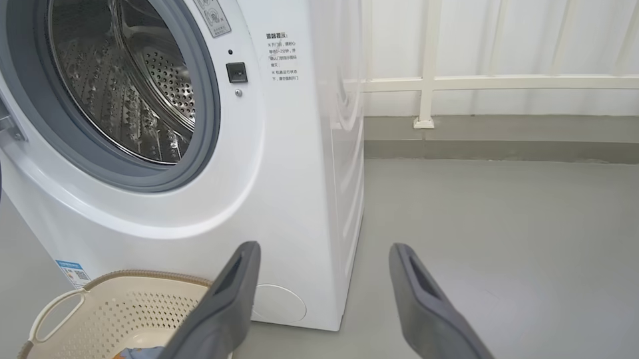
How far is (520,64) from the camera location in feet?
3.478

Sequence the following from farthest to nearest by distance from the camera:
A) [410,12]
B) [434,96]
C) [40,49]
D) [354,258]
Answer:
[434,96] > [410,12] > [354,258] > [40,49]

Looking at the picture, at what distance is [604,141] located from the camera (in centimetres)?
97.0

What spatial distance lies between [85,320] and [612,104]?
1559 millimetres

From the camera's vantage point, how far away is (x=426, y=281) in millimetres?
88

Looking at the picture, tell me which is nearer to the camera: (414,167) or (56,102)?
(56,102)

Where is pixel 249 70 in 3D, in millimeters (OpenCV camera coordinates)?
(-76, -117, 359)

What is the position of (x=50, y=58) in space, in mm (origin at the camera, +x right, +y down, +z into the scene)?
(-377, -171, 454)

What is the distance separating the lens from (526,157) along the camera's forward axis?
104.3 centimetres

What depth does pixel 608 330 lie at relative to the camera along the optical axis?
0.521 meters

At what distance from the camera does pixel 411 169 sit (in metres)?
1.066

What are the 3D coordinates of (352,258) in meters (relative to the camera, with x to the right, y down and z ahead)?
(0.065, 0.160, 0.664)

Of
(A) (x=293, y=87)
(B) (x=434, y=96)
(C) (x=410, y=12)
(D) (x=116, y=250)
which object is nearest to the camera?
(A) (x=293, y=87)

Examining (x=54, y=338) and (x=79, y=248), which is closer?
(x=54, y=338)

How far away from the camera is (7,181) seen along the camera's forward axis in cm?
52.3

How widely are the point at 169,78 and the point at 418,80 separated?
2.513 ft

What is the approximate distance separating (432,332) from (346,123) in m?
0.455

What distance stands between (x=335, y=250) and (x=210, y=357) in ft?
1.380

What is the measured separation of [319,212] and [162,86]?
44.3cm

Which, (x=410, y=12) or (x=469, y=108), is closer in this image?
(x=410, y=12)

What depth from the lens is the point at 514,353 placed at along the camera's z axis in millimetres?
506

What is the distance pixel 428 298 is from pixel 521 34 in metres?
1.203

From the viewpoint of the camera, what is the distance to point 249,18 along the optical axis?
31.9cm
